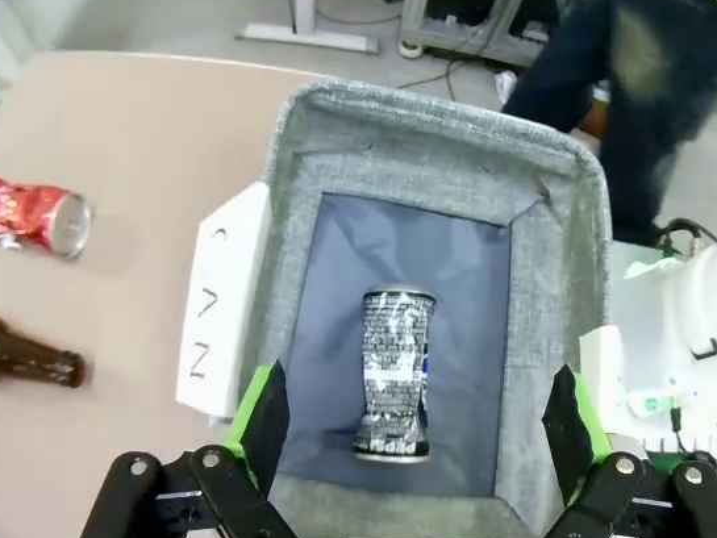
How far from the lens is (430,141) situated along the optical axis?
33.3 centimetres

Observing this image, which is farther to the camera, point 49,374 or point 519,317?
point 519,317

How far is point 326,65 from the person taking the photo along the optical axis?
1.49 metres

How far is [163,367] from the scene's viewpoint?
32.6cm

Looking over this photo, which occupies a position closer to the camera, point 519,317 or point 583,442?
point 583,442

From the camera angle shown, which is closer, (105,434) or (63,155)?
(105,434)

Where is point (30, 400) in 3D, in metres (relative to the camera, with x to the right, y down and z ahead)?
(-0.260, 0.103, 0.305)

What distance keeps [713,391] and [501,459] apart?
403mm

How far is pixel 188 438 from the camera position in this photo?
31.2 cm

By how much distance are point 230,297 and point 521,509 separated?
0.792 ft

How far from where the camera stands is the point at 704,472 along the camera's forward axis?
0.266ft

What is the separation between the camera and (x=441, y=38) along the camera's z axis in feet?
4.58

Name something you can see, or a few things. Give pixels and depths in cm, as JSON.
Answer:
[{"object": "desk", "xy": [119, 115], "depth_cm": 38.5}, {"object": "can basket", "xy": [566, 207], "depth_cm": 34.6}]

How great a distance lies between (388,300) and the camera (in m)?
0.30

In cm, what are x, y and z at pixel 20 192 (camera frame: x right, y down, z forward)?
(-27.0, -6.0, 31.0)

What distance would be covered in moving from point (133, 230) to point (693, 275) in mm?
472

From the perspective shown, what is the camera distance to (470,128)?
30.4cm

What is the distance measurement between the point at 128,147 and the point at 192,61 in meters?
0.11
